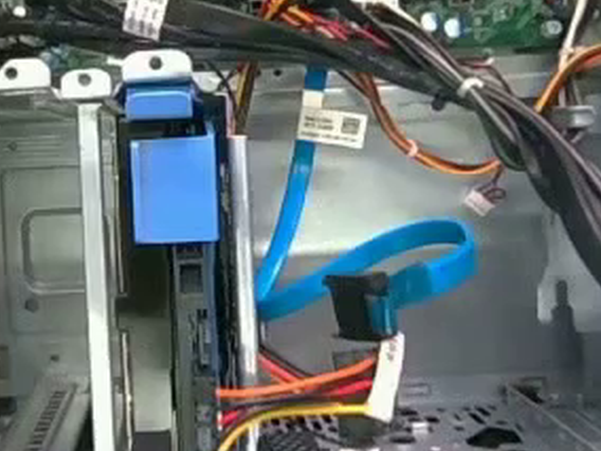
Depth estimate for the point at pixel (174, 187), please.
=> 0.207 metres.
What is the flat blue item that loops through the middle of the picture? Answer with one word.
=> Cable
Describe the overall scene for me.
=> This looks like the inside of an open computer case with a bare metal base. A blue plastic latch sits in a metal bay on the left, and a flat blue cable with a black connector curves across the middle. Bundles of black and coloured wires run along the top and down the right side, with more coloured wires near the bottom.
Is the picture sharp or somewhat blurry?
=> The picture is somewhat blurry, and fine details such as the label text can't be read.
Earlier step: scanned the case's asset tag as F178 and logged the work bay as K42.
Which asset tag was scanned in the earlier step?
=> Asset tag F178
